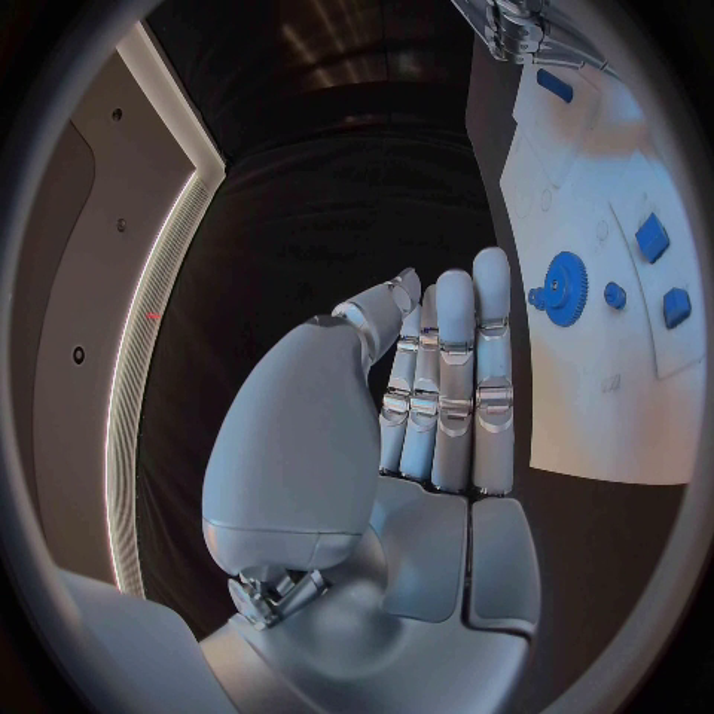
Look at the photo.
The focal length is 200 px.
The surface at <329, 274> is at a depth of 78 cm.
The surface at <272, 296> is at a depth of 80 cm.
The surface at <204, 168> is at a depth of 98 cm.
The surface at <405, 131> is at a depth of 92 cm.
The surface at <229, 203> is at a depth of 103 cm.
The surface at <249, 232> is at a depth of 92 cm.
